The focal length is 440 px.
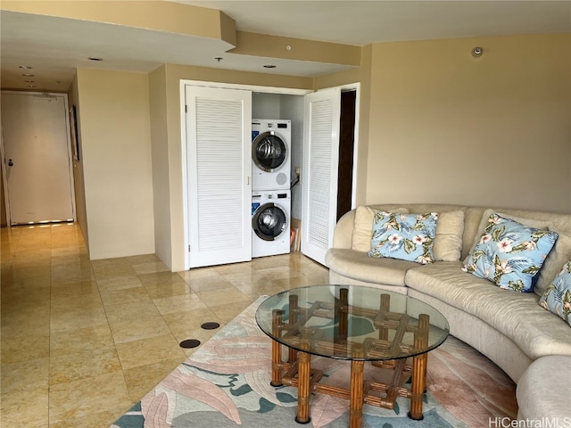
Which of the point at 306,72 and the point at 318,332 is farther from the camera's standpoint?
the point at 306,72

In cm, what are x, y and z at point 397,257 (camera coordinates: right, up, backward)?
(88, -34, -349)

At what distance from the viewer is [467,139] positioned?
397cm

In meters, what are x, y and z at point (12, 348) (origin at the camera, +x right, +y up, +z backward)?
(-1.81, -0.89, -2.92)

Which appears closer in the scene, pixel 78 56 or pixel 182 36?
pixel 182 36

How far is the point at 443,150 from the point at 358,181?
84 cm

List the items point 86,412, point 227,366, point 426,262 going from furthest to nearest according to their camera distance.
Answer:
point 426,262 > point 227,366 > point 86,412

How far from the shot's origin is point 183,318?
3.42m

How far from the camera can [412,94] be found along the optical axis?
4043mm

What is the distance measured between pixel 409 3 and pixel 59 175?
6.06 metres

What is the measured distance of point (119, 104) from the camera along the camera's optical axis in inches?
191

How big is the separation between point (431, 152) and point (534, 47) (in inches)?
45.8

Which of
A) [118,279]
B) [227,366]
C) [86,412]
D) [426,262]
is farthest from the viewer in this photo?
[118,279]

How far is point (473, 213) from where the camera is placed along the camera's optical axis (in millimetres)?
3547

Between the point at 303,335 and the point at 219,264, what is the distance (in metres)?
2.76

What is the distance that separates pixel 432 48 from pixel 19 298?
4254 mm

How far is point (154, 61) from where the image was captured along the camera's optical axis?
163 inches

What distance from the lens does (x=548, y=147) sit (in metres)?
3.75

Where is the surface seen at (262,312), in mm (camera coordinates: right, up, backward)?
(-128, -553, -2480)

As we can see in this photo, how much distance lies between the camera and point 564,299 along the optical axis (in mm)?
2299

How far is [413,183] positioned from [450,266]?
1140mm

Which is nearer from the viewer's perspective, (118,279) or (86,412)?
(86,412)

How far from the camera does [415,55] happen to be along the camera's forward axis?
13.1 feet
